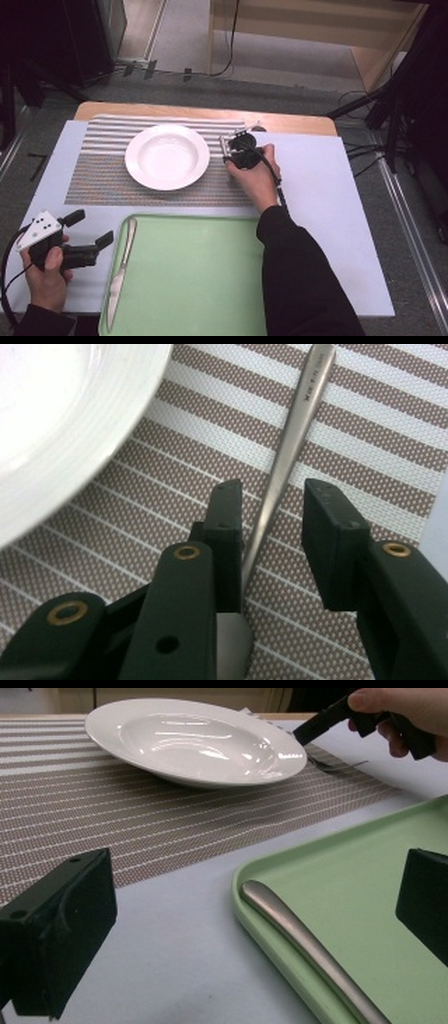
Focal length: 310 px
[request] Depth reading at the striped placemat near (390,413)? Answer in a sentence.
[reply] The distance from the camera to the striped placemat near (390,413) is 135 millimeters.
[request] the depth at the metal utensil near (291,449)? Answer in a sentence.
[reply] The metal utensil near (291,449) is at a depth of 129 millimeters.
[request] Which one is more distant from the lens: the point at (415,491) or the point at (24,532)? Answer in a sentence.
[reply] Looking at the point at (415,491) and the point at (24,532), the one further back is the point at (415,491).
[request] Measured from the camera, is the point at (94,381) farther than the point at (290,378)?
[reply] nope
